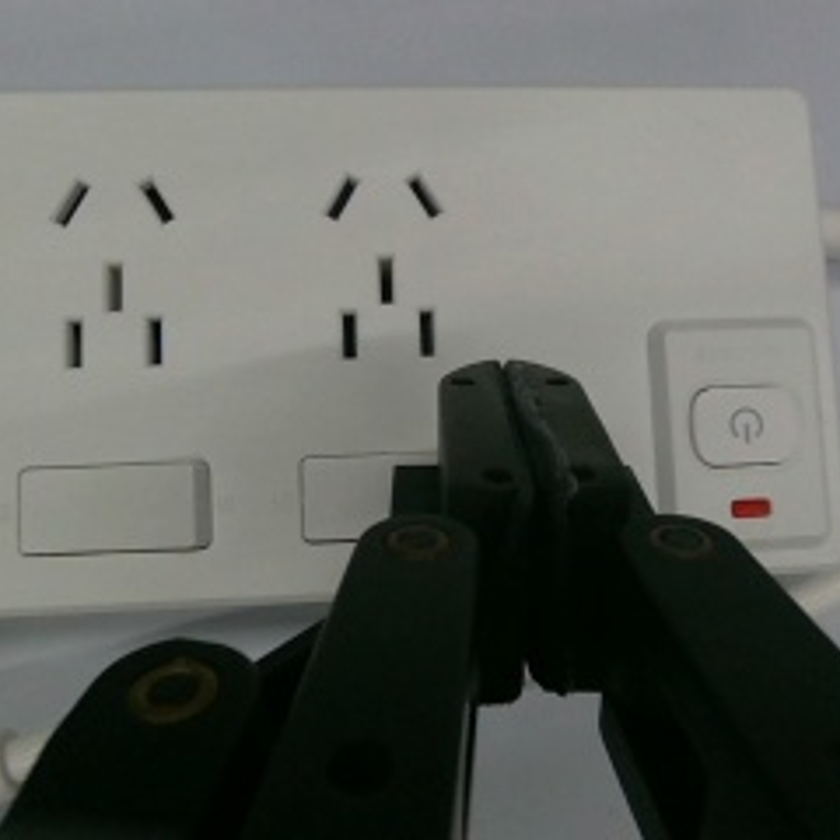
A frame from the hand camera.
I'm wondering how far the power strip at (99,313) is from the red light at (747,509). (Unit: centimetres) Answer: Best guess: 11.0 centimetres.
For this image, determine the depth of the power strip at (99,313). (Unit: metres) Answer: Roughly 0.122 metres from the viewpoint.
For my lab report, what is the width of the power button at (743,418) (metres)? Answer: 0.013 metres
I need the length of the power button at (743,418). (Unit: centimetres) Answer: 1.8 centimetres or so.
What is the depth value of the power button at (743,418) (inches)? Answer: The depth is 5.0 inches.
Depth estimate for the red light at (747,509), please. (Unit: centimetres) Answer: About 12.4 centimetres.
